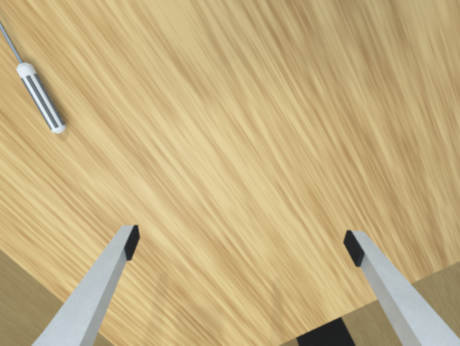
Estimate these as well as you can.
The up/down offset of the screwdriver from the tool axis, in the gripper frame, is 4.8 cm up.
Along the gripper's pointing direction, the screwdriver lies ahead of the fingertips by 10.5 cm.
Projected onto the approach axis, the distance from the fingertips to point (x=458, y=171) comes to 13.3 cm.
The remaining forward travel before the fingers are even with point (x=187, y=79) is 12.5 cm.
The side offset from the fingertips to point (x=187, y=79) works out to 4.1 cm to the left.
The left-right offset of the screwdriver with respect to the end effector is 16.0 cm to the left.
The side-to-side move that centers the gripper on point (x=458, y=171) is 22.8 cm to the right.
